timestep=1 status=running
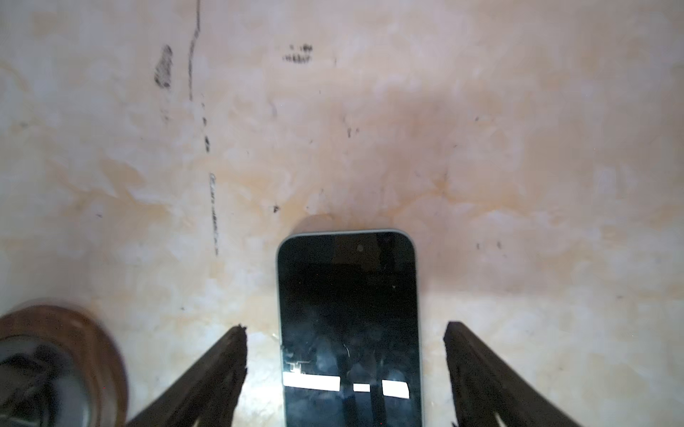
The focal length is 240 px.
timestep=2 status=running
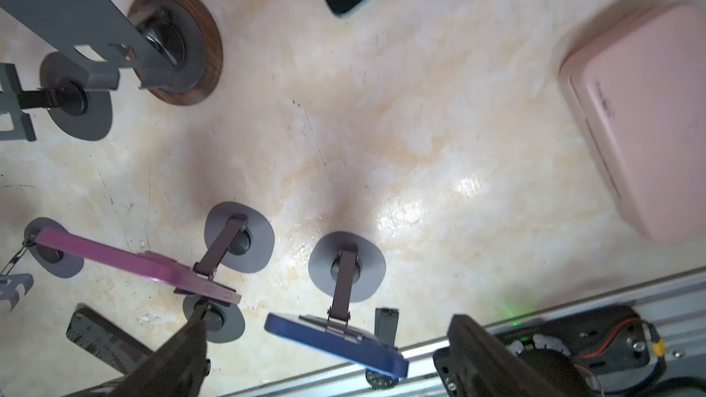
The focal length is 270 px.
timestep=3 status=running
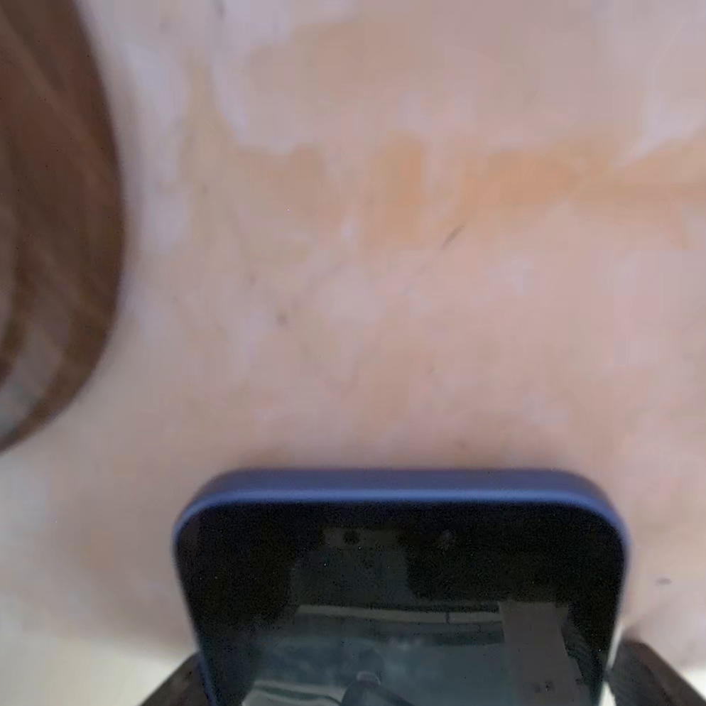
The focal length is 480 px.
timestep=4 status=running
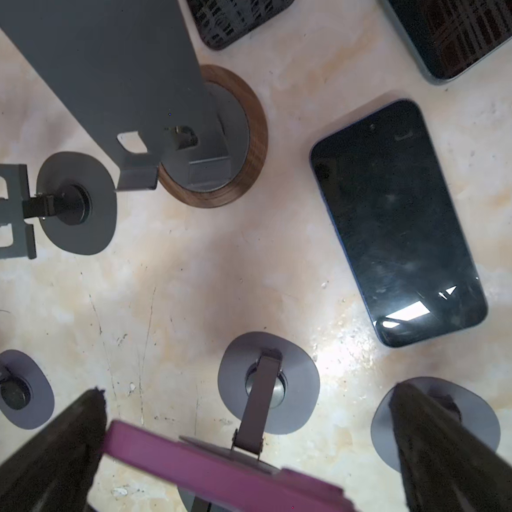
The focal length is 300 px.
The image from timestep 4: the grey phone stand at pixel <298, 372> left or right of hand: right
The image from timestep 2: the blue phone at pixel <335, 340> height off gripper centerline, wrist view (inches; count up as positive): -0.9
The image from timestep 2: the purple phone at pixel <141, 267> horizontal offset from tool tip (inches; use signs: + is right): -3.3
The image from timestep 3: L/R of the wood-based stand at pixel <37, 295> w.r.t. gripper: left
